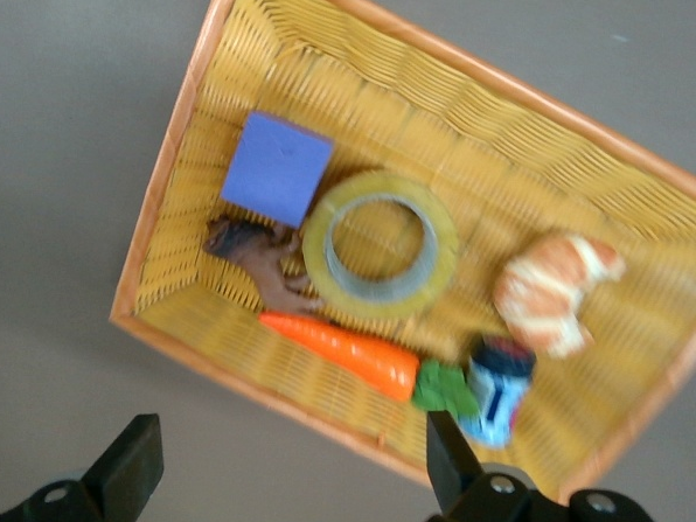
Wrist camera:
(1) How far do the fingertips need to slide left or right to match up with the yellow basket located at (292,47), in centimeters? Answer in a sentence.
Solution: The arm's lateral step to align the jaws with the yellow basket located at (292,47) is 1.1 cm left.
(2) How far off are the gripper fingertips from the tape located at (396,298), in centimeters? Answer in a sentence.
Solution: The distance separating the tape located at (396,298) from the fingertips is 19.4 cm.
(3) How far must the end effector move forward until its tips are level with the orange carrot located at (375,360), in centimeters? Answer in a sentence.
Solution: The axial distance from the jaws to the orange carrot located at (375,360) is 20.0 cm.
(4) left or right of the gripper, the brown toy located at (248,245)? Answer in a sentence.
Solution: Compared with the jaws, the brown toy located at (248,245) is off to the left.
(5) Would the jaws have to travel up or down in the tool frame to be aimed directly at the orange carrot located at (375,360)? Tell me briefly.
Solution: Shift down.
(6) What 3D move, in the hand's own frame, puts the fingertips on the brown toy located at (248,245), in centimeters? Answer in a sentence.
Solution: It's 4.7 cm left, 4.4 cm up and 19.7 cm forward in the gripper's frame.
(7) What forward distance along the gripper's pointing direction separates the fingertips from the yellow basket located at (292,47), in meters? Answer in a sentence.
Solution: Looking down the gripper's axis, the fingertips are behind the yellow basket located at (292,47) by 0.185 m.
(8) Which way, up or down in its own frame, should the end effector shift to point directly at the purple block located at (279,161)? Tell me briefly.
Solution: You'd move up.
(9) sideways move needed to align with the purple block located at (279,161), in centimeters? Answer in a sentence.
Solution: The left-right offset of the purple block located at (279,161) with respect to the end effector is 1.8 cm left.
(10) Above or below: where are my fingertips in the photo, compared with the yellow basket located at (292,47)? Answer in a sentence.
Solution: The fingertips appear below the yellow basket located at (292,47) in the photo.
